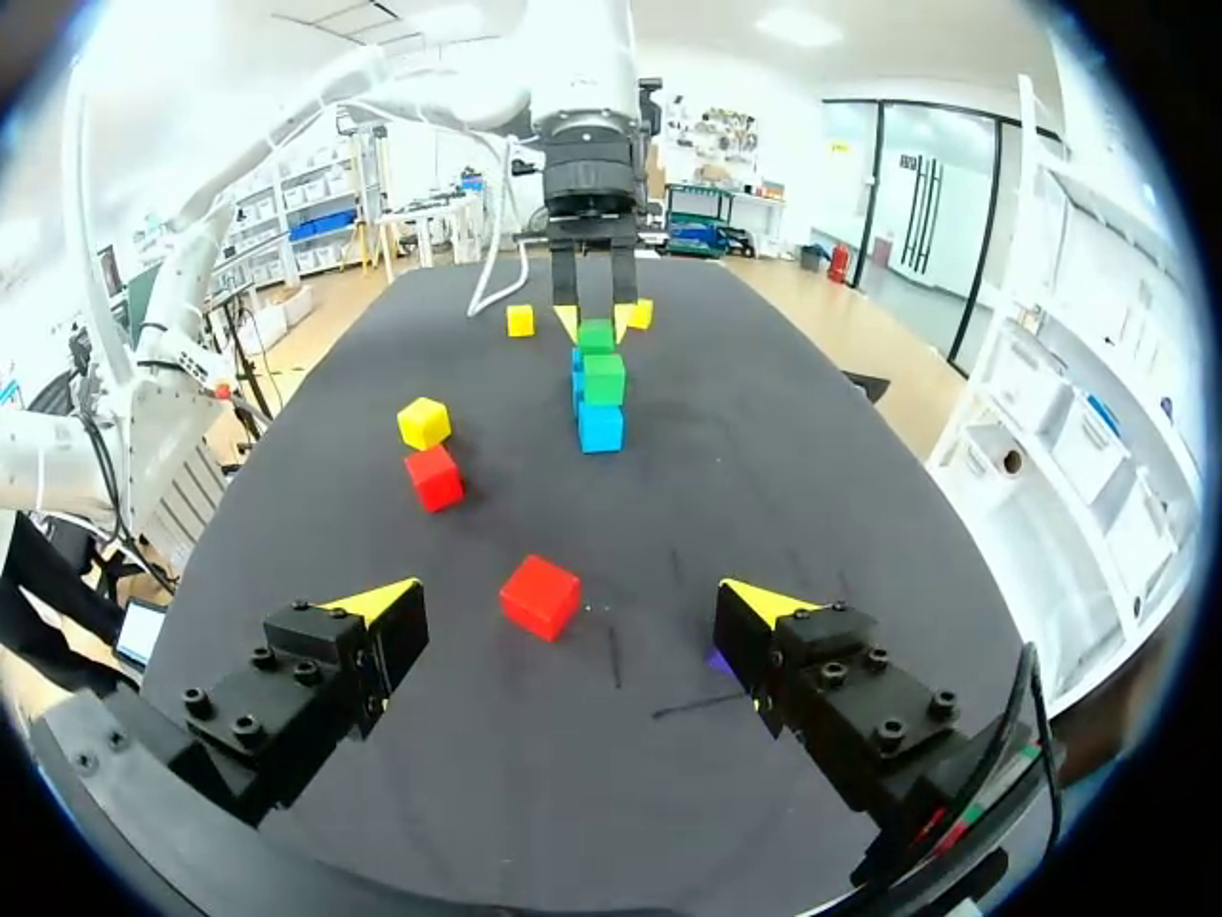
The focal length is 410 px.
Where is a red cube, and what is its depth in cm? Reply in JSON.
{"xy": [434, 472], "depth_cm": 25.4}
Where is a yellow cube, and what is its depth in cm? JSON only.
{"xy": [426, 419], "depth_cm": 29.9}
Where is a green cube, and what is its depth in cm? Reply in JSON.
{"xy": [604, 373], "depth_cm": 29.5}
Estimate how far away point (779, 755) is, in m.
0.141
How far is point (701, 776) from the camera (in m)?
0.139
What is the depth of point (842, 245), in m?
3.434
